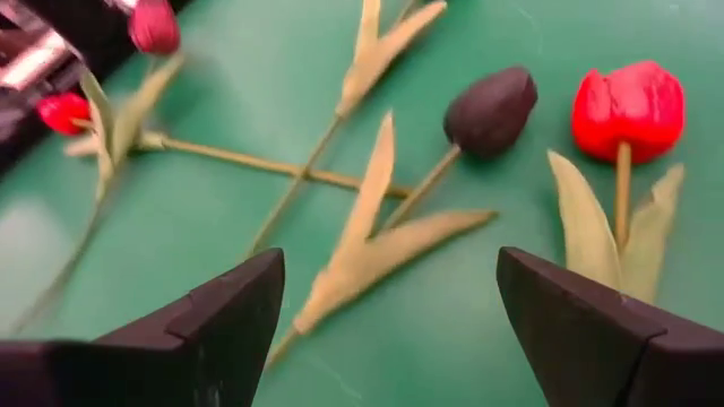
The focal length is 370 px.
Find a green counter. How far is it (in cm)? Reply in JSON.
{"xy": [454, 338], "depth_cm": 14.8}
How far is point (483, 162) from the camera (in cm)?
17.9
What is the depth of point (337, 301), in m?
0.16
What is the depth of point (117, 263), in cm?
23.2
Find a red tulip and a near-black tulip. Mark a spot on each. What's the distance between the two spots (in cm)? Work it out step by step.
Red tulip: at (630, 107), depth ≈ 14.5 cm
Near-black tulip: at (490, 110), depth ≈ 15.9 cm
Offset in the image plane ≈ 5.1 cm
Depth offset = 15.9 − 14.5 = 1.4 cm
Total distance = √(offset in the image plane² + depth offset²) = √(5.1² + 1.4²) = 5.3 cm
